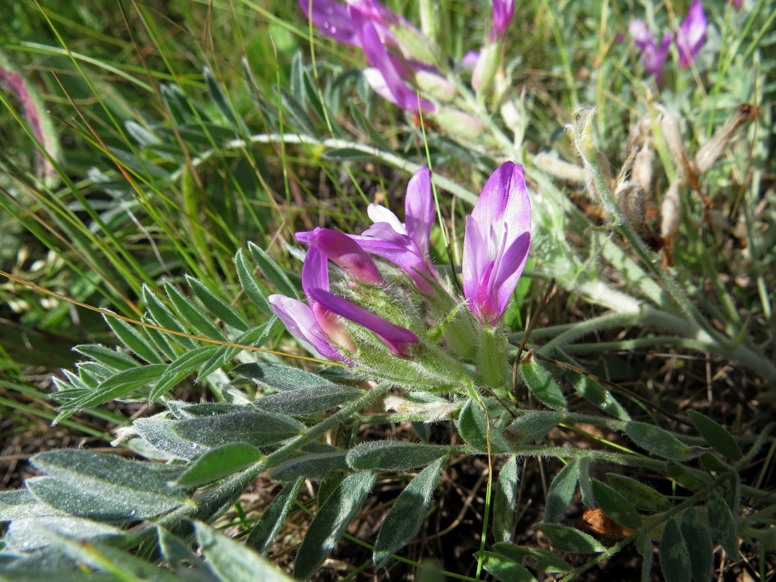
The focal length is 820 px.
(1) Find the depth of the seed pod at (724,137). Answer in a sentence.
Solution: The image puts the seed pod at (724,137) at a depth of 17 cm.
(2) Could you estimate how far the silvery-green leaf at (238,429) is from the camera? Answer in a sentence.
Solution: The distance from the camera to the silvery-green leaf at (238,429) comes out to 11 cm.
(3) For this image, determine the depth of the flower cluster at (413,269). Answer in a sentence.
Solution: From the viewpoint of this photo, the flower cluster at (413,269) is 12 cm away.
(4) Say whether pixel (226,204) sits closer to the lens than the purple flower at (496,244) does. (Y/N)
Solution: N
